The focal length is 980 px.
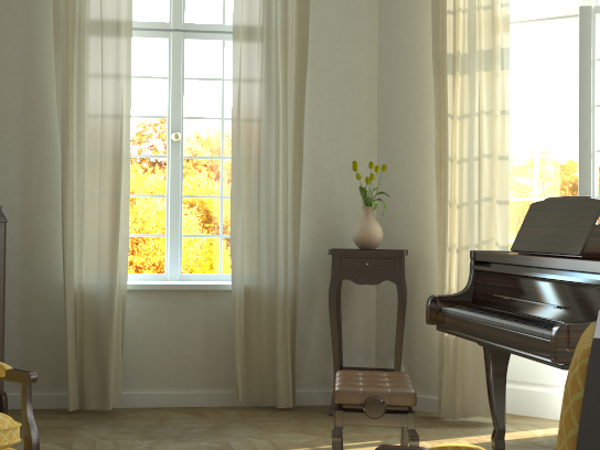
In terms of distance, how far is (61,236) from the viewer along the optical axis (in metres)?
6.65

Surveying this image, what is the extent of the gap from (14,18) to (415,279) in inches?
131

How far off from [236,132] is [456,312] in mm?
2270

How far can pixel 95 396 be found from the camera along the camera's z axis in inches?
256

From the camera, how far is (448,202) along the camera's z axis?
666cm

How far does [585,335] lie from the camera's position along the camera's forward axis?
222 centimetres

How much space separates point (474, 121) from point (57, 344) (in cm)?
319

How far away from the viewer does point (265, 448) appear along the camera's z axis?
565 cm

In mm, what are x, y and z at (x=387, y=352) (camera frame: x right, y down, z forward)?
(619, 907, 7075)

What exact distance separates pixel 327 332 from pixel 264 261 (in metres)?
0.73

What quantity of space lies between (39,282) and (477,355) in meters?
2.98

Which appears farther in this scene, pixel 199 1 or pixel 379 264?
pixel 199 1

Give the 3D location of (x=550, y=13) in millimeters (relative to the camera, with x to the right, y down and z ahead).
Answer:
(1693, -1433, 6758)

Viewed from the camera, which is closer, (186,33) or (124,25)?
(124,25)

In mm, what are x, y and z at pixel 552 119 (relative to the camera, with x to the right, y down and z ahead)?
(1698, -715, 6770)

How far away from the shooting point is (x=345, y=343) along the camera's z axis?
7083 mm

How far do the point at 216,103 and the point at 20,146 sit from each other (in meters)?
1.48

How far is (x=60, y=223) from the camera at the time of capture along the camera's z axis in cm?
665

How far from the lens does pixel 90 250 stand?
654cm

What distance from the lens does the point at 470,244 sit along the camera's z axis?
21.5 feet
